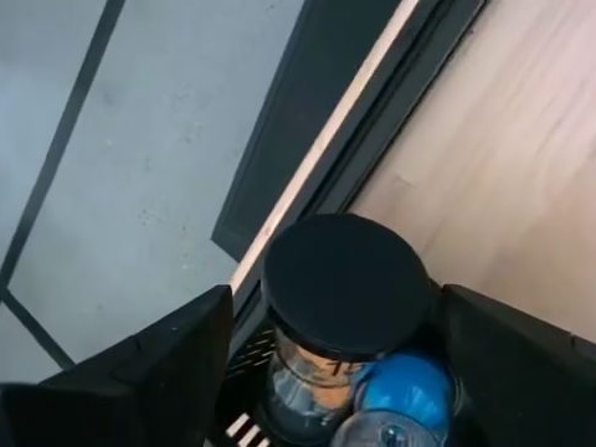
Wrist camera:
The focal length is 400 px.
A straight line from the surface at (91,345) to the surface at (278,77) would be 125.1 cm long.
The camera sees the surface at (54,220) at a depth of 141.5 cm.
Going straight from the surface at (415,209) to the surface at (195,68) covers 111.1 cm.
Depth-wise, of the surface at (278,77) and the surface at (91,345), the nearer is the surface at (278,77).
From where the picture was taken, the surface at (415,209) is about 17.1 cm away.
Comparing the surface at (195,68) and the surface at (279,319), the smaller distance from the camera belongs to the surface at (279,319).
